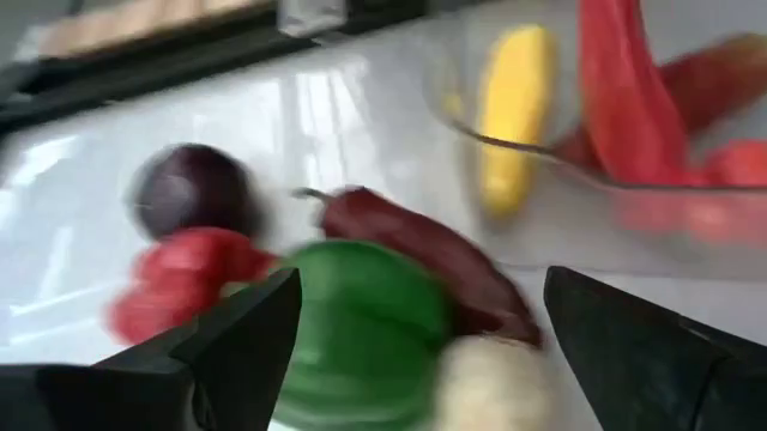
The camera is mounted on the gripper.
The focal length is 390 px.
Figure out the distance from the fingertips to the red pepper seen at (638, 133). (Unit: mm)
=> 136 millimetres
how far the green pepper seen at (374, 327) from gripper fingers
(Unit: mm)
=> 32 millimetres
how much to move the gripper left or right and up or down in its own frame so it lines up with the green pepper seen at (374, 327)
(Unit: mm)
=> 14 millimetres left, then 24 millimetres down
